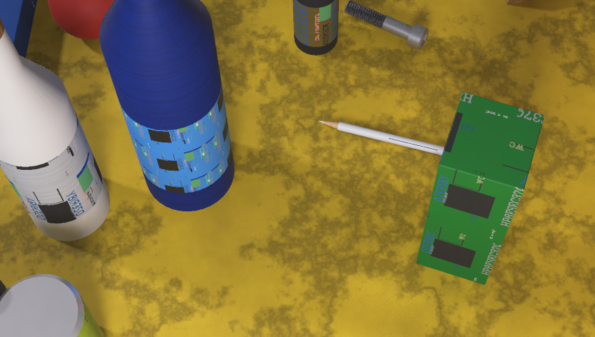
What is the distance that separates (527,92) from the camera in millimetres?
1005

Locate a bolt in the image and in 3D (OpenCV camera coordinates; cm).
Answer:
(389, 24), at (9.6, -15.0, 102.5)

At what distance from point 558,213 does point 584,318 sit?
10.6cm

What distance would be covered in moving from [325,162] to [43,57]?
322 millimetres

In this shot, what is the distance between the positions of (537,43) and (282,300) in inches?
15.26

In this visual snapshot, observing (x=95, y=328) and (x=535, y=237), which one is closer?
(x=95, y=328)

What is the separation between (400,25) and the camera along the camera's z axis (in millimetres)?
1022

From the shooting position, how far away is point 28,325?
782 mm

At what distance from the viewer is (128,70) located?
74.4 centimetres

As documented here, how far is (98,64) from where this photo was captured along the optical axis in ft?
3.380

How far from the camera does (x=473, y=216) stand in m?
0.799

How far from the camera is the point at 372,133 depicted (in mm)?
976

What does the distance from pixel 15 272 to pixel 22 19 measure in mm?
272

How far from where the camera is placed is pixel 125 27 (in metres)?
0.725

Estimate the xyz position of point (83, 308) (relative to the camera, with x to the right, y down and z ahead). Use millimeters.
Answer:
(-172, 113, 792)

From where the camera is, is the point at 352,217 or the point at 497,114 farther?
the point at 352,217

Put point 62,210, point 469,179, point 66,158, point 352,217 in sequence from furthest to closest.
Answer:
point 352,217
point 62,210
point 66,158
point 469,179

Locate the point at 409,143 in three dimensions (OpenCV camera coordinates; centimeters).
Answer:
(11.0, -2.5, 97.0)
